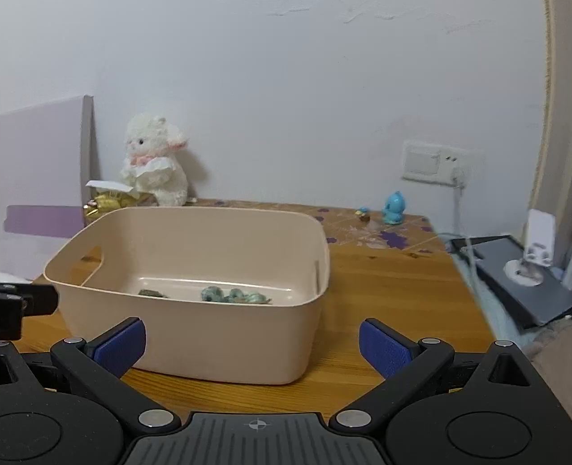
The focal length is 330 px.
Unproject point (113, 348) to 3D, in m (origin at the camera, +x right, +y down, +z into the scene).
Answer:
(-0.057, 0.039, 0.096)

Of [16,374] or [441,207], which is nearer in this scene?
[16,374]

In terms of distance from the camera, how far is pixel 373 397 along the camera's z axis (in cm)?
6.5

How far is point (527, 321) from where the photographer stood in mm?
488

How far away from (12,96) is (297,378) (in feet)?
3.660

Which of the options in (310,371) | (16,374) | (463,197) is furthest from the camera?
(463,197)

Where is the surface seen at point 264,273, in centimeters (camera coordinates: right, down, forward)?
(-3.0, 5.8, 46.9)

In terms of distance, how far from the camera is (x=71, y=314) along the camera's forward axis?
281mm

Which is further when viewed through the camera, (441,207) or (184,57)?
(441,207)

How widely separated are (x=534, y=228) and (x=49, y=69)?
126.3 cm

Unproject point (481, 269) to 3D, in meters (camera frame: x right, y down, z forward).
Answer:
(0.420, 0.074, 0.624)

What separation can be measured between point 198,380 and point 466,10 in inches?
34.39

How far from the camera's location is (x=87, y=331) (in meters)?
0.291

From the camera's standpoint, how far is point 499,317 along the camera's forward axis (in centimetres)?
53.0

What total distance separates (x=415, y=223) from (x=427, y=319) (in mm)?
353

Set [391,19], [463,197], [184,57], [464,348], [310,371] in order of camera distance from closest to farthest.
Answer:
[310,371], [464,348], [391,19], [184,57], [463,197]

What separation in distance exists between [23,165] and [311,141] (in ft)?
2.660

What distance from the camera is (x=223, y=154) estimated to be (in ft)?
2.526

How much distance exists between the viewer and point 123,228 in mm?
439

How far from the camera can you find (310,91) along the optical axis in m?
0.691

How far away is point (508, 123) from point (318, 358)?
0.719 m

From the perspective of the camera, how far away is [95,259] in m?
0.530

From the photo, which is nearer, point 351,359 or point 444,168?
point 351,359
